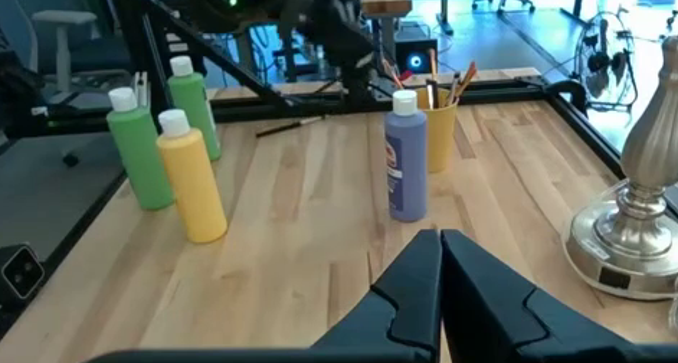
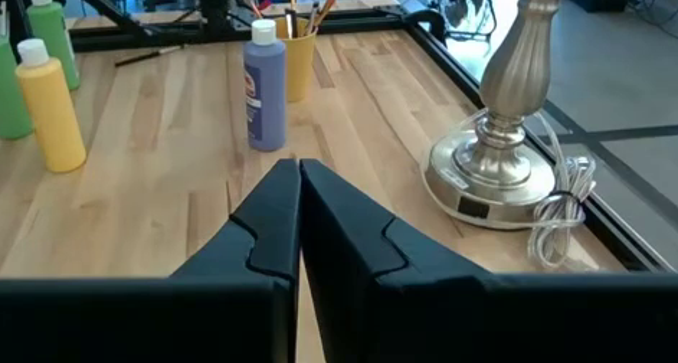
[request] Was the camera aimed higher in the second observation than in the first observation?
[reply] no
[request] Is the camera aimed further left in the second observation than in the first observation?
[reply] no
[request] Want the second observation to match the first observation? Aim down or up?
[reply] up
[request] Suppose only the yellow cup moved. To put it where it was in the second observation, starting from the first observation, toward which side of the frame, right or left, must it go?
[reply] left
